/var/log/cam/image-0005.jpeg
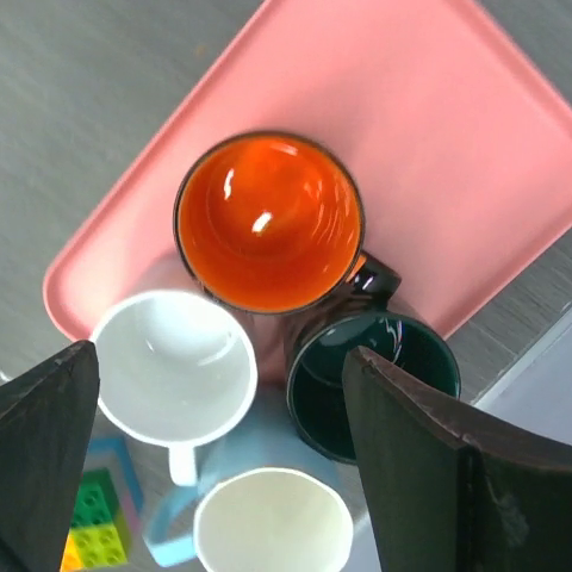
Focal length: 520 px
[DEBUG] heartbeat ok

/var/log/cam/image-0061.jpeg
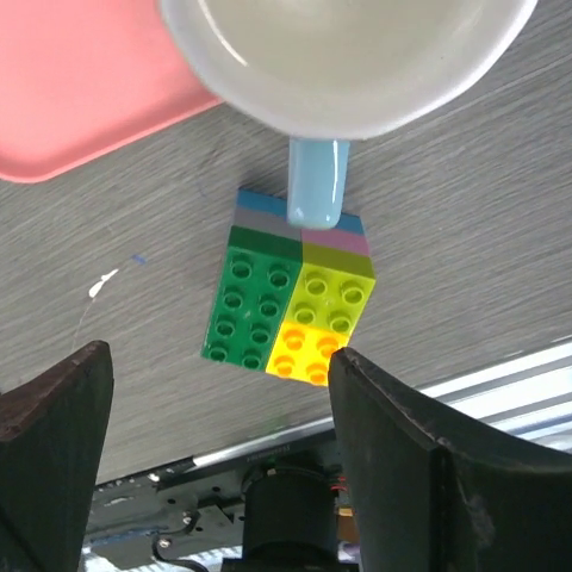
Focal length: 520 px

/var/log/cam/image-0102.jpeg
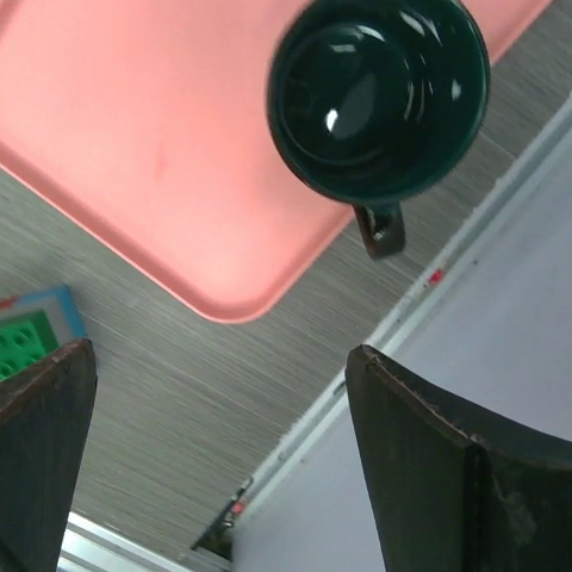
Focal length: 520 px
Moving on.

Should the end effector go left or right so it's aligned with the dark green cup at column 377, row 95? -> right
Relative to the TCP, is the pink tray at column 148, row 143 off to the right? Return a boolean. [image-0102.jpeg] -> false
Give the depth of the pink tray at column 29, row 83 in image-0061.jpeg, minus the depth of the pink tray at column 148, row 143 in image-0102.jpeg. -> -0.064 m
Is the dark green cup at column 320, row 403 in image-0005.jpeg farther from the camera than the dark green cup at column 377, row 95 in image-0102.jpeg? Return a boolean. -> true
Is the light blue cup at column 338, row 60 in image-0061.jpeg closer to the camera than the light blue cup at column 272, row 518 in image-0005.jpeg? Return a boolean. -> true
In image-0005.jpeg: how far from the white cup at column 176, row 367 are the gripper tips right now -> 0.200 m
